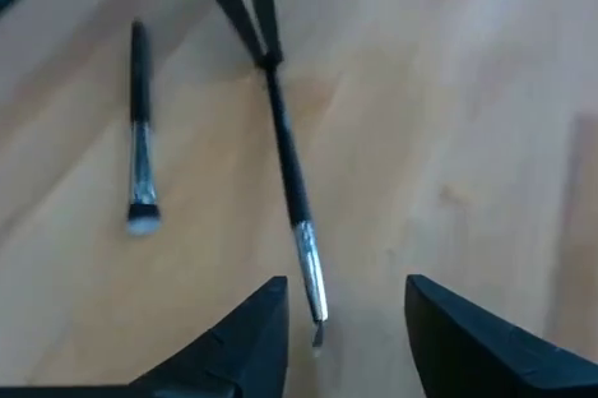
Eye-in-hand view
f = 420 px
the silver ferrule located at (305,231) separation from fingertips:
0.034m
